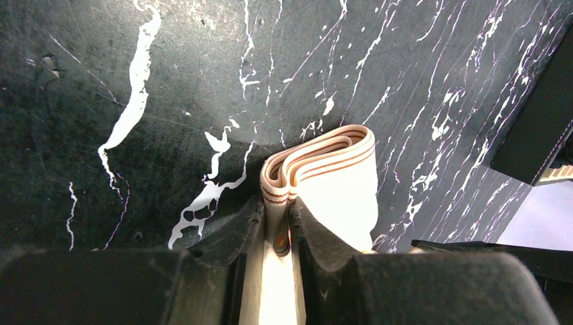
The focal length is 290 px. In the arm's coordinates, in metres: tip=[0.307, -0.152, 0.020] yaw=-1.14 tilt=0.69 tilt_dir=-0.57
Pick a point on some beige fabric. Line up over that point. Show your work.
Beige fabric: pixel (323, 170)
Going straight down, the gripper lands at: (268, 192)
Gap right in the image ~ 0.022 m
Gap up in the image ~ 0.014 m
Image right, in the arm's axes = (cos(yaw), sin(yaw)) = (cos(-1.14), sin(-1.14)) = (0.418, -0.909)
Image up, in the arm's axes = (-sin(yaw), cos(yaw)) = (0.909, 0.418)
Move = gap right * image right + gap up * image up = 0.022 * (0.418, -0.909) + 0.014 * (0.909, 0.418) = (0.022, -0.014) m
New position = tip + move = (0.307, -0.152) + (0.022, -0.014) = (0.329, -0.166) m
Length of the move = sqrt(0.022**2 + (-0.014)**2) = 0.026 m
Lined up already (within 0.02 m)? 0.026 >= 0.02, so no
